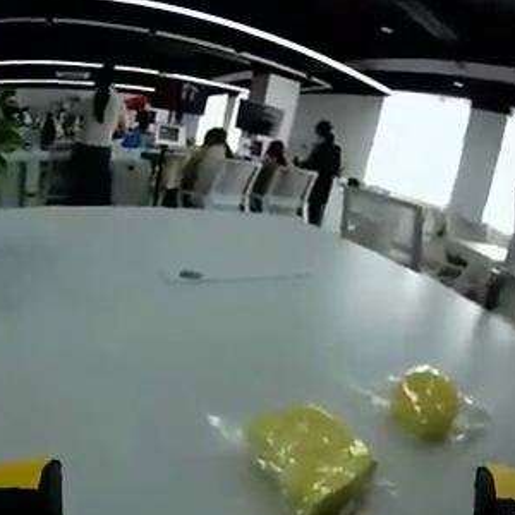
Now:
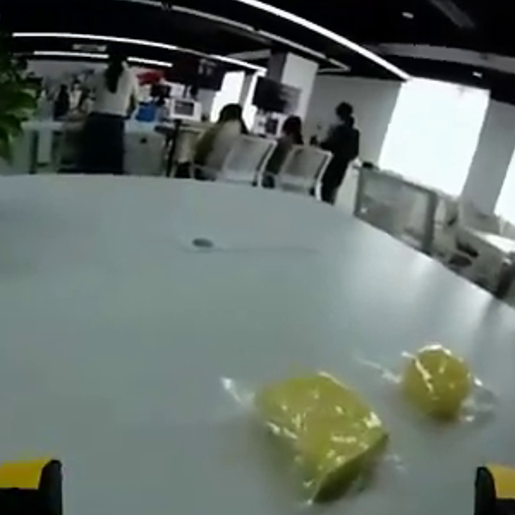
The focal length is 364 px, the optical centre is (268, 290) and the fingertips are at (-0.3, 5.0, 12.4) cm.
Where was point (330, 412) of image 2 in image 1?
[317, 444]
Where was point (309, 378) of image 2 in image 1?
[298, 410]
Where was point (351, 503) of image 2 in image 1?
out of view
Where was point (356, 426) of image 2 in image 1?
[342, 456]
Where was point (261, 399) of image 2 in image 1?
[251, 433]
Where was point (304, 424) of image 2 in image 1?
[290, 458]
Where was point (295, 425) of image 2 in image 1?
[281, 459]
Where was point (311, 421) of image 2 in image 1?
[298, 453]
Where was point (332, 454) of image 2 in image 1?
[317, 485]
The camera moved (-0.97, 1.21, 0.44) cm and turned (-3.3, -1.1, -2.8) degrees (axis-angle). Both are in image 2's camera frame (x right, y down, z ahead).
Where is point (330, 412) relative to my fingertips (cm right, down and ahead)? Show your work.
Match in image 1: (317, 444)
Lens distortion: significant, but it mostly cancels in the depth
Corrected for the turn = (317, 444) rotated by (3.3, 1.1, 2.8) degrees = (316, 423)
Disparity in x = 316 − 330 = -14 px
Pixels from centre = 316 − 268 = 48 px
Depth = (focal length × move right − pixels from centre × move ahead) ÷ disparity = (364 × (-0.97) − 48 × 0.44) ÷ (-14) = (-353.08 − 21.12) ÷ (-14) = -374.2 ÷ (-14) = 26.7 cm
Right of the camera ≈ 4.8 cm
Down from the camera ≈ 9.5 cm
From the fingertips = (right, down, depth) − fingertips = (4.8, 9.5, 26.7) − (-0.3, 5.0, 12.4) = (5.1, 4.5, 14.3) cm
Between the fingers? no
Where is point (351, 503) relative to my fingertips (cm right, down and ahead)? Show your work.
Match in image 1: out of view, so can't triangulate
Depth by eye ≈ 23.0 cm
Right of the camera ≈ 6.1 cm
Down from the camera ≈ 15.7 cm
From the fingertips = (right, down, depth) − fingertips = (6.1, 15.7, 23.0) − (-0.3, 5.0, 12.4) = (6.4, 10.7, 10.6) cm
Between the fingers? no
